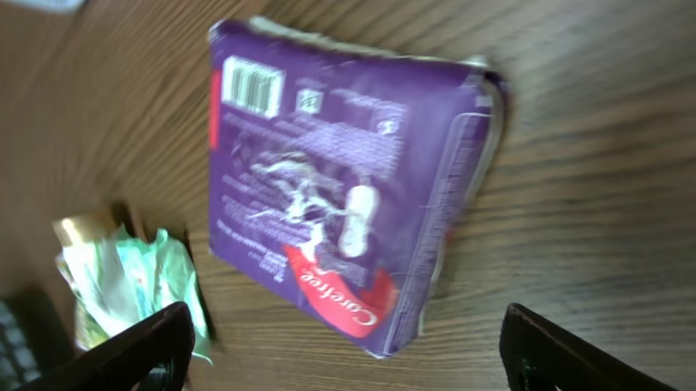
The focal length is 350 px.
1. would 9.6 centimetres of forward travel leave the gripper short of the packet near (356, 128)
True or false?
False
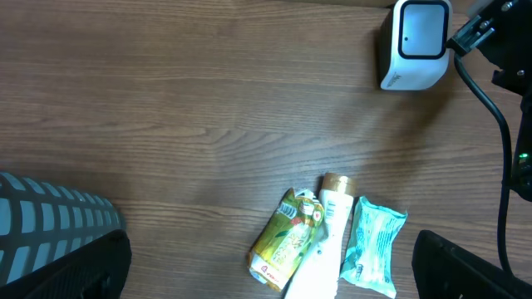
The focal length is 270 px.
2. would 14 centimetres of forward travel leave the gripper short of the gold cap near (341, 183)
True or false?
True
